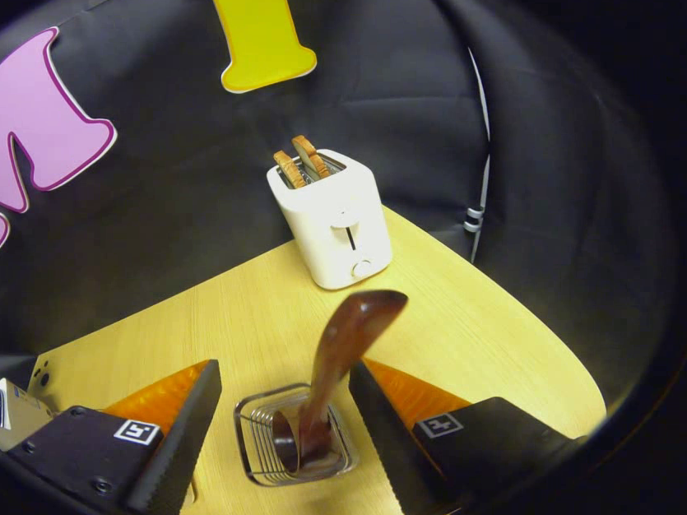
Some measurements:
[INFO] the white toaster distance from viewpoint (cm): 29.7
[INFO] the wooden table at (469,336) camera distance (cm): 27.4
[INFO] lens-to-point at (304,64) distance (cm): 30.5
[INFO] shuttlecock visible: False
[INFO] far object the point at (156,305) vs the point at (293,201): point at (156,305)
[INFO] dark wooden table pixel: No dark wooden table in this image
